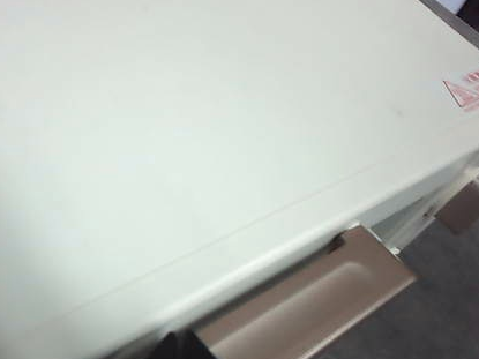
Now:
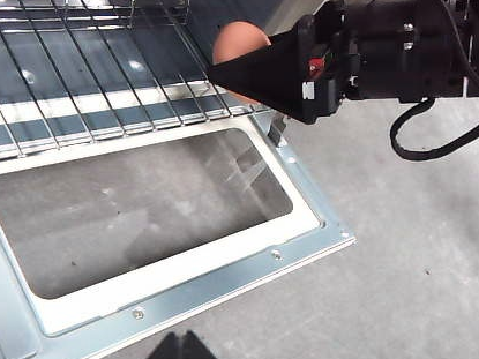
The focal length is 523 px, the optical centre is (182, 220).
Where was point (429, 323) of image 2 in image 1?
out of view
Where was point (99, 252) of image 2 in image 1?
out of view
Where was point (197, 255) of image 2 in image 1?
out of view
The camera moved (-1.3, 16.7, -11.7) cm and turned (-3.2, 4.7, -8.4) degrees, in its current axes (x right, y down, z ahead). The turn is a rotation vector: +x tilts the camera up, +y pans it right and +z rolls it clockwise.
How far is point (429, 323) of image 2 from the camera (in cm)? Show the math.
Match in image 1: out of view, so can't triangulate
Depth by eye ≈ 47.7 cm
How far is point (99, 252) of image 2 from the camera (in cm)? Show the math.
Match in image 1: out of view, so can't triangulate
Depth by eye ≈ 37.3 cm
